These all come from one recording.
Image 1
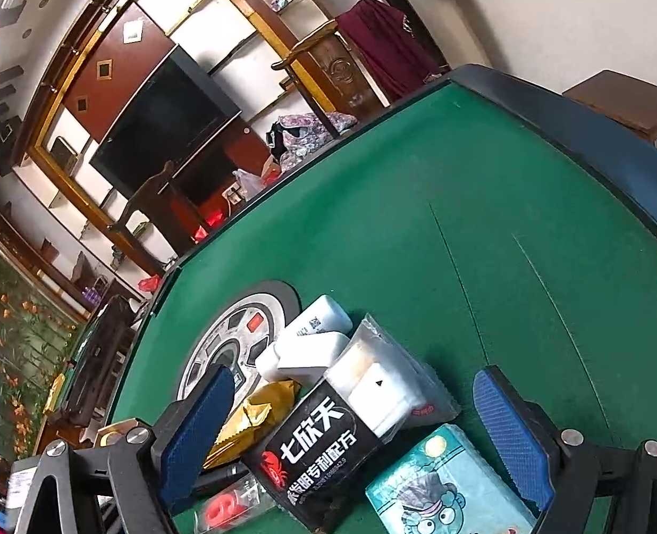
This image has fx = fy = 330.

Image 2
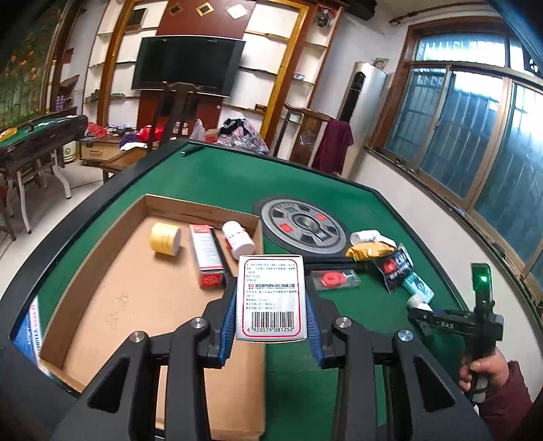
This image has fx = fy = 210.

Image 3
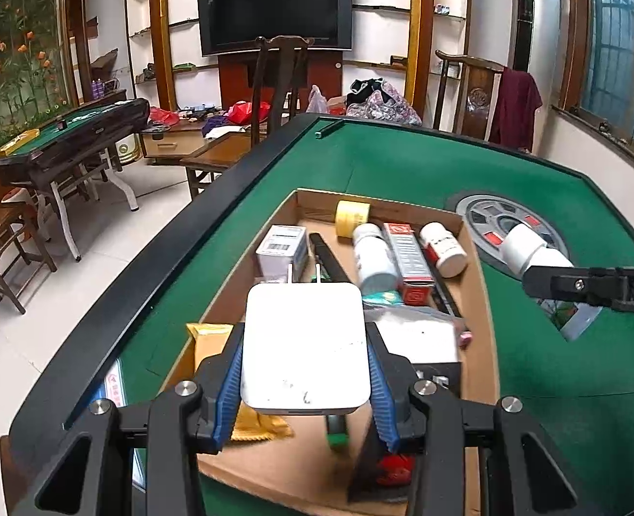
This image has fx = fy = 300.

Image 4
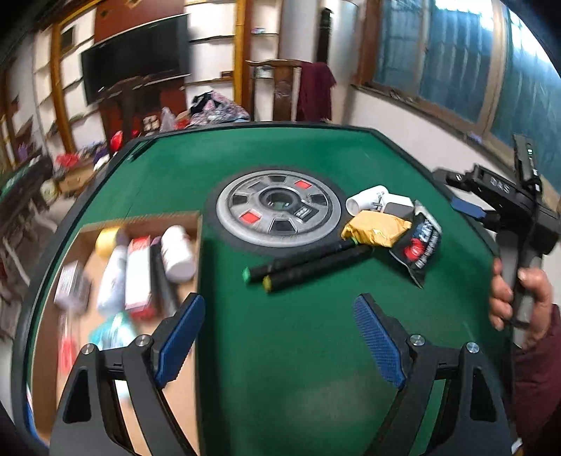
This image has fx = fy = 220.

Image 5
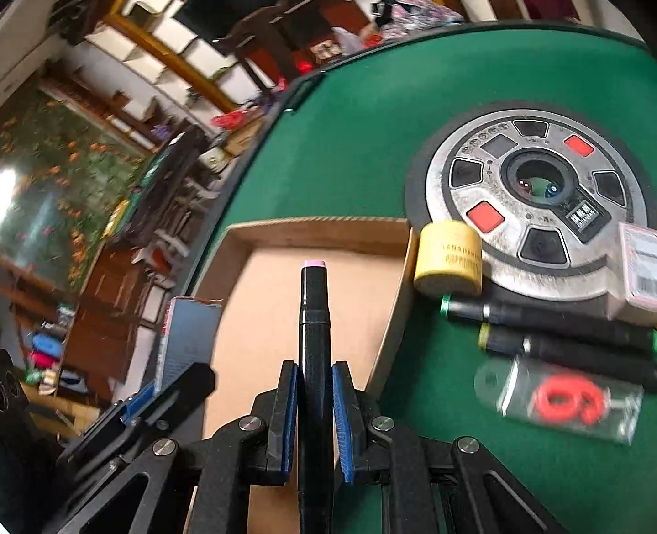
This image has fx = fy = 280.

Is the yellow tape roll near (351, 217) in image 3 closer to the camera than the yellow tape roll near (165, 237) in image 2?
no
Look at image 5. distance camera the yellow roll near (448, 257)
130 mm
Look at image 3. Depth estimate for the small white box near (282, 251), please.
253 mm
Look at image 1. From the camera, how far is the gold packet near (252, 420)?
175 mm
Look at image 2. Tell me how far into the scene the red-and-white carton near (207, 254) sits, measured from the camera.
244 mm
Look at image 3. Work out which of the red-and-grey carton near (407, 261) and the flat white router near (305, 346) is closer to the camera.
the flat white router
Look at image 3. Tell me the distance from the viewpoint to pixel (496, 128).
1104 mm
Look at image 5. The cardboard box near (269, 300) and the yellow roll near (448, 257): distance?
159 mm
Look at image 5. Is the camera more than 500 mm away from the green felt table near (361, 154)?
no
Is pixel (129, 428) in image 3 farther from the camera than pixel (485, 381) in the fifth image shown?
no
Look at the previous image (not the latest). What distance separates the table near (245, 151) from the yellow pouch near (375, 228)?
347 mm
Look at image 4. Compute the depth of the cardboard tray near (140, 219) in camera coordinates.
224 mm
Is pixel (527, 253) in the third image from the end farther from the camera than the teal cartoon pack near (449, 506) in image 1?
yes
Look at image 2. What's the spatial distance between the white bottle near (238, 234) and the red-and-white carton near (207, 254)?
60 mm
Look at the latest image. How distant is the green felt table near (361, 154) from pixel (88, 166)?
3135 mm
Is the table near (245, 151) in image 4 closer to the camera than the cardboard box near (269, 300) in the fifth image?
no
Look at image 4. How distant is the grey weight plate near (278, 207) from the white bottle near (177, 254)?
165 mm
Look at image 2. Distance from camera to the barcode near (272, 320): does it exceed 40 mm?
yes
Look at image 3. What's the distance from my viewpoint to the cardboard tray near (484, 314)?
209 mm
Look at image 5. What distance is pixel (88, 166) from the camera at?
1948 mm
